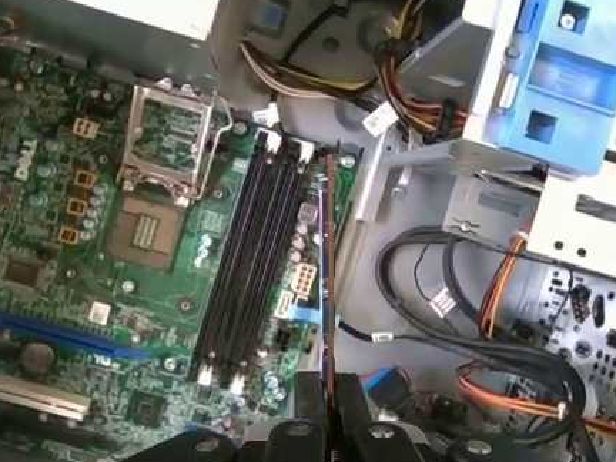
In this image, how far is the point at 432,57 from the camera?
275 mm

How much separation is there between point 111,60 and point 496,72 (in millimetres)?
227

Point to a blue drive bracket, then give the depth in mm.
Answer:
(573, 54), 214 mm

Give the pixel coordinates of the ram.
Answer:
(327, 281)

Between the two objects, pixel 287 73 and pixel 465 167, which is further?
pixel 287 73

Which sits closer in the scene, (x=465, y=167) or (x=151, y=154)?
(x=465, y=167)

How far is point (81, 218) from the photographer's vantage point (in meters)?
0.348

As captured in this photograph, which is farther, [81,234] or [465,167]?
[81,234]

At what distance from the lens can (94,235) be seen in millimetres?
350

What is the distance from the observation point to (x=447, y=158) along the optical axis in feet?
0.785

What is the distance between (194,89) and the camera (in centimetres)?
32.6

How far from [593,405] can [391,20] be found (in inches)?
10.26

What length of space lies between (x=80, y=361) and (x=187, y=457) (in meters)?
0.285

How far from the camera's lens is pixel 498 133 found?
22.1 cm

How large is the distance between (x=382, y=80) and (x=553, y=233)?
0.441 feet

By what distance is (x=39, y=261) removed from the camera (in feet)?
1.142

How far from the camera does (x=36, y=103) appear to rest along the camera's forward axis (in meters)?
0.341

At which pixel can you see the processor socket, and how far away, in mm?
(149,231), 352 mm

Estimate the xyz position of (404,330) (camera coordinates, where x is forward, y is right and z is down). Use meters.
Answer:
(0.382, 0.064, 0.066)

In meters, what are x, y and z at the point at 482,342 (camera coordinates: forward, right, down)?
(0.356, 0.108, 0.069)
